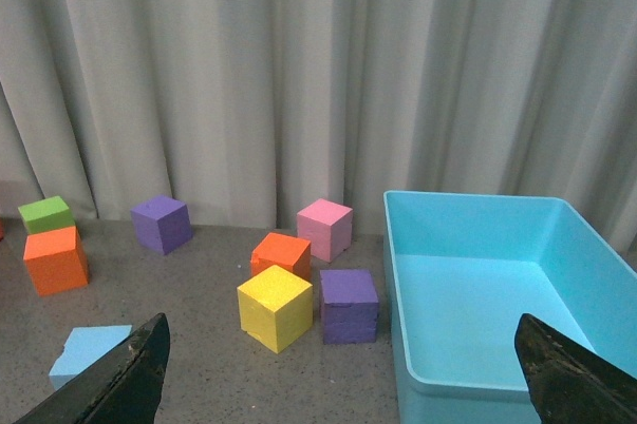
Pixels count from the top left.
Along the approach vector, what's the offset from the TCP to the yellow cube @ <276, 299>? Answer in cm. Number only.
27.0
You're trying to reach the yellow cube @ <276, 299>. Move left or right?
left
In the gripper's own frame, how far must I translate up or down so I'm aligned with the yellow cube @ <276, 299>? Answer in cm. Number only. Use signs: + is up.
-21.3
